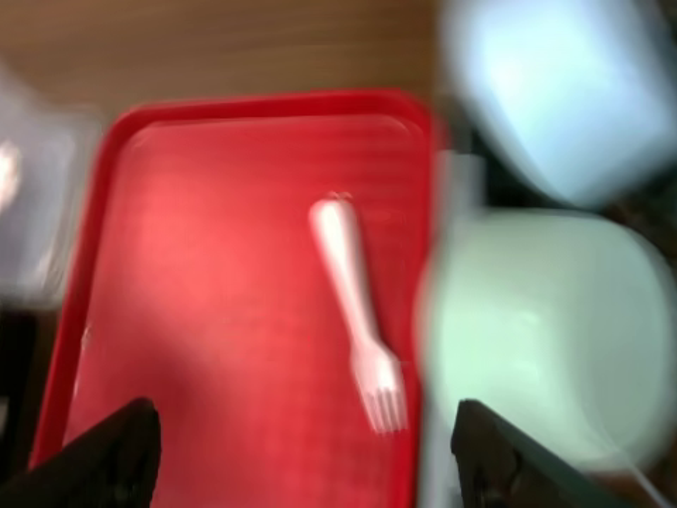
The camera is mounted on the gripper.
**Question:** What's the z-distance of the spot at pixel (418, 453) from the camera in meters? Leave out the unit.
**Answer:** 0.284

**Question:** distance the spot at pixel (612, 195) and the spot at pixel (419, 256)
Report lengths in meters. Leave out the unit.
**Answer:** 0.118

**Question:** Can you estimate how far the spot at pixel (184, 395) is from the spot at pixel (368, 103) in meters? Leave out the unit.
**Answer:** 0.259

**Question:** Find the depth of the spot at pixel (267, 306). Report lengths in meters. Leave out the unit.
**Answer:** 0.335

